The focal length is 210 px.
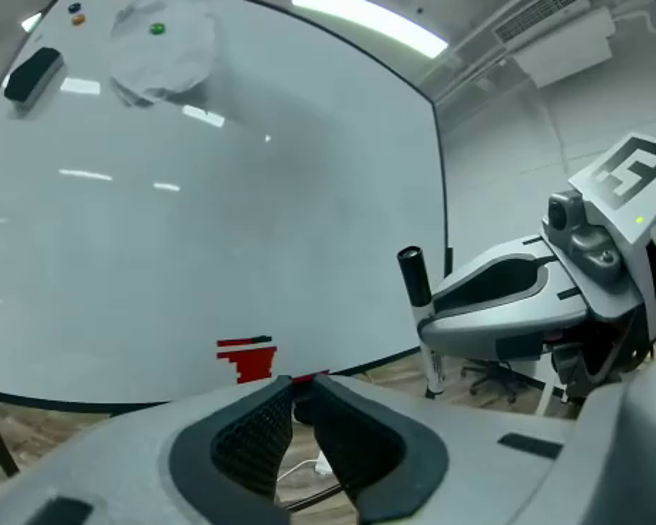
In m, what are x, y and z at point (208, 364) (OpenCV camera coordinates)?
(-0.191, 0.168, 0.292)

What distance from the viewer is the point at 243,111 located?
324mm

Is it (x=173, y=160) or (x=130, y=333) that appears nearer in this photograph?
(x=130, y=333)

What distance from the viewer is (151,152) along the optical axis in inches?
9.47

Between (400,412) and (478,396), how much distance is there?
83.98 inches

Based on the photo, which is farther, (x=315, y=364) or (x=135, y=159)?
(x=315, y=364)

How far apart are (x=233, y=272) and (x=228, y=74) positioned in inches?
14.93

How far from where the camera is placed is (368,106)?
507 mm

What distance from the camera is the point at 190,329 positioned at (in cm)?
27.9

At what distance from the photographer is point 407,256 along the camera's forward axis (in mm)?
135

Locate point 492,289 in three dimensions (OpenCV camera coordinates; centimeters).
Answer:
(13.5, 2.1, 15.7)

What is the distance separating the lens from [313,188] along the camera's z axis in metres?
0.406

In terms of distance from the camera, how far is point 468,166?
7.747 feet

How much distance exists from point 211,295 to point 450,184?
3129 mm

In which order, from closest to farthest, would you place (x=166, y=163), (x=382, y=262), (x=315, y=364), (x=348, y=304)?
(x=166, y=163), (x=315, y=364), (x=348, y=304), (x=382, y=262)

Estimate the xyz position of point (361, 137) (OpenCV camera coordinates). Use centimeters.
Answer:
(8.7, -30.2, 48.5)

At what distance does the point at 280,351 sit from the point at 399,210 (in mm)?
449

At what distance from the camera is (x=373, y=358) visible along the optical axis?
500 millimetres

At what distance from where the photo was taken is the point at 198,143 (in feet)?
0.927

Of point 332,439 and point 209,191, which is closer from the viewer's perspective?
point 332,439

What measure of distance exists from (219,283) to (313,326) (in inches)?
7.66

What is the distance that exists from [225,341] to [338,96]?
584 mm

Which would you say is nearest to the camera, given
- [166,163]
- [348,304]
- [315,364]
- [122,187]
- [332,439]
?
[332,439]
